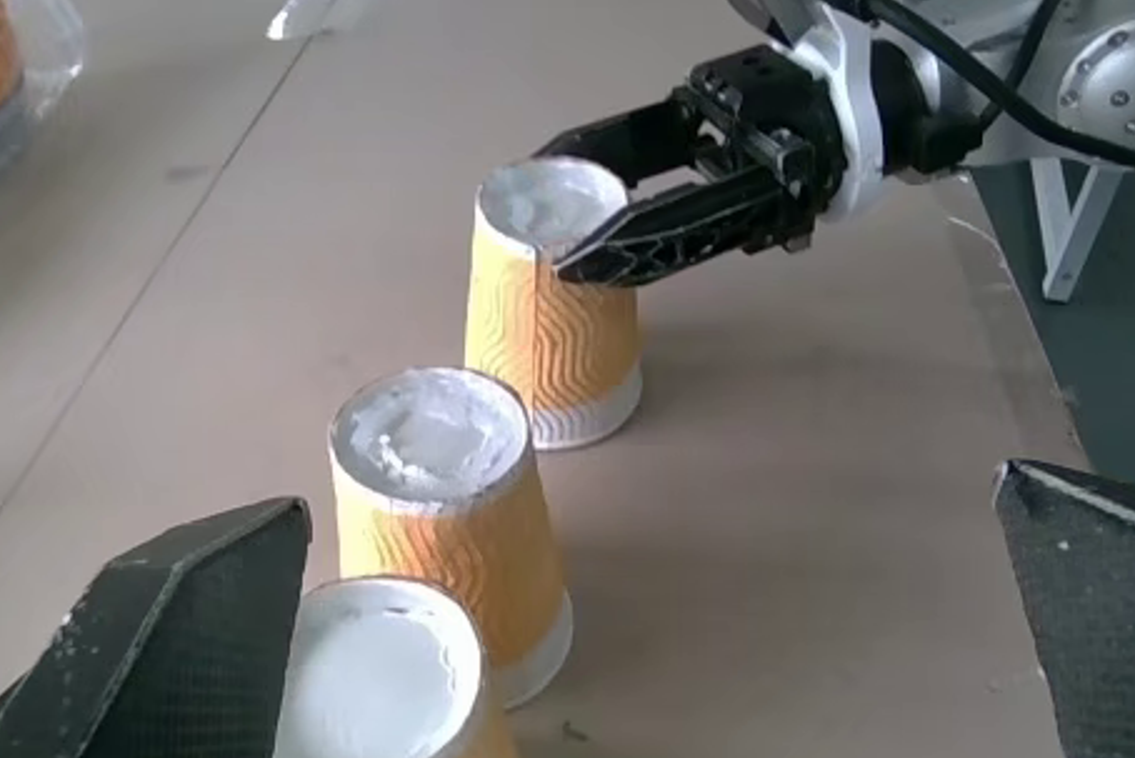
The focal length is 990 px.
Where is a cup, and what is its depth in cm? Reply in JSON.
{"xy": [553, 338], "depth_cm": 31.8}
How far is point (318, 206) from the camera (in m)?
0.474
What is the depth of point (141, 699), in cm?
6.5
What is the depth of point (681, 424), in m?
0.365
